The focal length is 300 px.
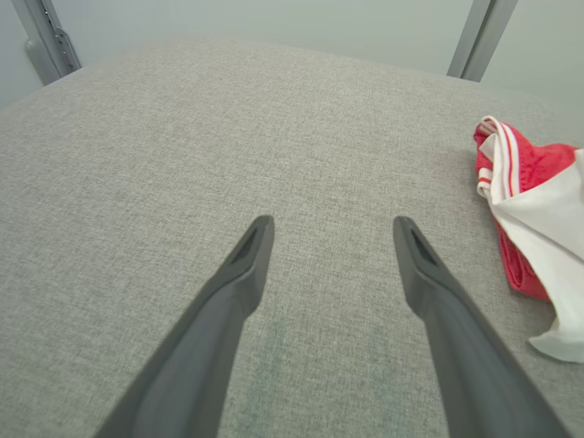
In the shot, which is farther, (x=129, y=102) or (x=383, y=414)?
(x=129, y=102)

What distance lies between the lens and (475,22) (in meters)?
0.532

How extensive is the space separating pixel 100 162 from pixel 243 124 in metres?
0.105

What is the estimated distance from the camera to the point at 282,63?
0.339 metres

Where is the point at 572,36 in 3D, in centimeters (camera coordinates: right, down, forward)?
(54.9, -36.1, 49.0)

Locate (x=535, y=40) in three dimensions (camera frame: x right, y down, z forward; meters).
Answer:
(0.487, -0.361, 0.517)

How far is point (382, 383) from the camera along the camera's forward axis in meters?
0.132

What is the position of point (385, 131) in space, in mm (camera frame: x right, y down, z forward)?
(79, -74, 242)

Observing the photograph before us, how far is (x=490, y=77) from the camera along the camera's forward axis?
592 mm

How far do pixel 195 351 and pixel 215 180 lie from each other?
15.3 centimetres

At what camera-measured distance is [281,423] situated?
12.7 centimetres

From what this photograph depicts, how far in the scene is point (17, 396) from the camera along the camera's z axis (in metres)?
0.136

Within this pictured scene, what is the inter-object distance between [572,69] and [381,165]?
26.13 inches

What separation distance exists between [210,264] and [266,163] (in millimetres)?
84

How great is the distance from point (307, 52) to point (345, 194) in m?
0.270

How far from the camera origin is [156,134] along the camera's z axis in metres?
0.237

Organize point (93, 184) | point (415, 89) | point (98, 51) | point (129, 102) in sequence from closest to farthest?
point (93, 184), point (129, 102), point (415, 89), point (98, 51)

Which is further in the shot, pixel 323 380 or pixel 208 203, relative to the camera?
pixel 208 203

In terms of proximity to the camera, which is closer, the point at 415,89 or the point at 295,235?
the point at 295,235

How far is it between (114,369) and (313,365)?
9.0cm

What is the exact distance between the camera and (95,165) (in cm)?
21.4

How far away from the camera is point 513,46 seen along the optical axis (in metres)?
0.538

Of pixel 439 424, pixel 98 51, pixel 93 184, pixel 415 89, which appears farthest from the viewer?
pixel 98 51
